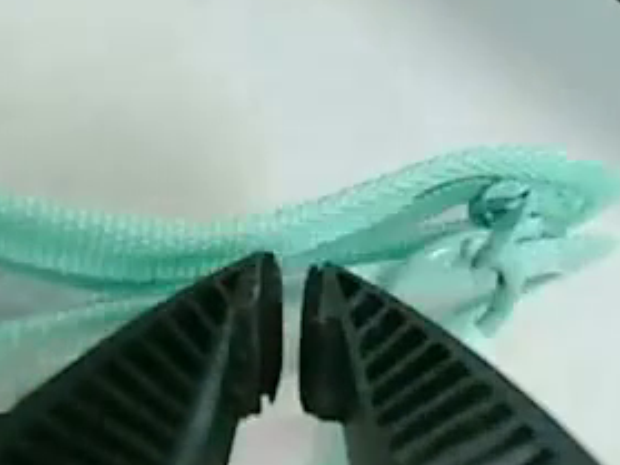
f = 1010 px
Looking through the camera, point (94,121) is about thirty-nine centimetres away.
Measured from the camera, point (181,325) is thirteen centimetres away.
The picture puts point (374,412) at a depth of eleven centimetres.
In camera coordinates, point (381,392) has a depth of eleven centimetres.
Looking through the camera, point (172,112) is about forty centimetres away.
